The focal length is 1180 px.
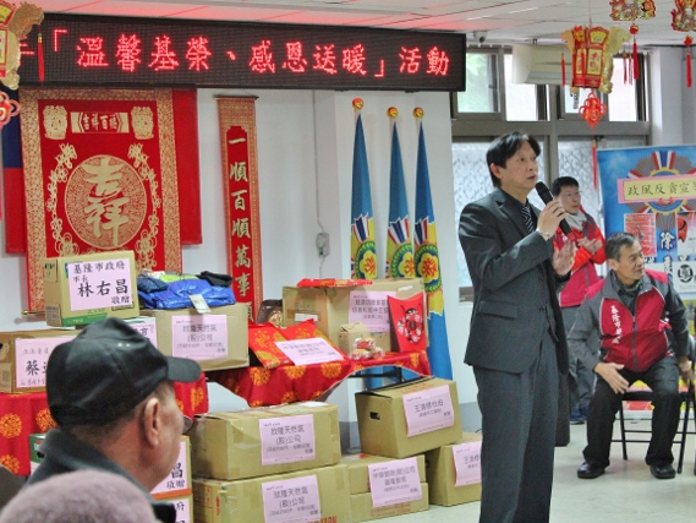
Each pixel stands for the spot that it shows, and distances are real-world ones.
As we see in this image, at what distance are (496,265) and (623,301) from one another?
2038 millimetres

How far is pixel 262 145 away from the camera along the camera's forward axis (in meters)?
6.63

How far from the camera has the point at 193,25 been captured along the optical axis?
5.72 m

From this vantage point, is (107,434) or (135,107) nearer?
(107,434)

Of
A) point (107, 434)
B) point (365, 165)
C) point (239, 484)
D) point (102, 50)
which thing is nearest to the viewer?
point (107, 434)

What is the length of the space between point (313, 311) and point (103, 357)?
365 centimetres

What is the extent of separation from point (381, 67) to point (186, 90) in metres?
1.04

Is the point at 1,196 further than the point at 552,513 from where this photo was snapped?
Yes

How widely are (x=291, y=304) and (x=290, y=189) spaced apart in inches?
58.0

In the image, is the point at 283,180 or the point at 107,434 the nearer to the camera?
the point at 107,434

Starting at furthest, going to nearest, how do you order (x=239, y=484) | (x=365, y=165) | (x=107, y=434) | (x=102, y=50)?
(x=365, y=165), (x=102, y=50), (x=239, y=484), (x=107, y=434)

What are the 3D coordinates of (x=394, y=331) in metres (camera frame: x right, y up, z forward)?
(0.21, -0.31, 5.30)

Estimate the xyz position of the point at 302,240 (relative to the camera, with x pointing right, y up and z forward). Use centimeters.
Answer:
(-26, 12, 678)

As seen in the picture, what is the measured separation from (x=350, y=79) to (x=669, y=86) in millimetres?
3211

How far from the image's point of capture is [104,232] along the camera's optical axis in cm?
604

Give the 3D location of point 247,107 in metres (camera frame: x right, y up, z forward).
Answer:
(-0.56, 0.85, 6.51)

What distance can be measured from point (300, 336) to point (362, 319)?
33 cm

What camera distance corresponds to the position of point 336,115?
6637mm

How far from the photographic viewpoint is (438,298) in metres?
6.72

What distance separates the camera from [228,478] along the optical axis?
457cm

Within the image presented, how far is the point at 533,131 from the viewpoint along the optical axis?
782 cm

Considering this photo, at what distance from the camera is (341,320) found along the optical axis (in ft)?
17.2

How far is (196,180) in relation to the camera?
6.29 m
